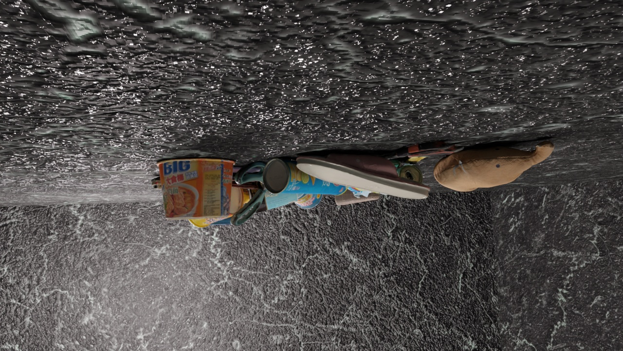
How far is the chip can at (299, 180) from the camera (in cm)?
94.1
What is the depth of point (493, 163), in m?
0.78
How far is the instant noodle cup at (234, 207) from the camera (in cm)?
114.0
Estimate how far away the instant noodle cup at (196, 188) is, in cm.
87.4
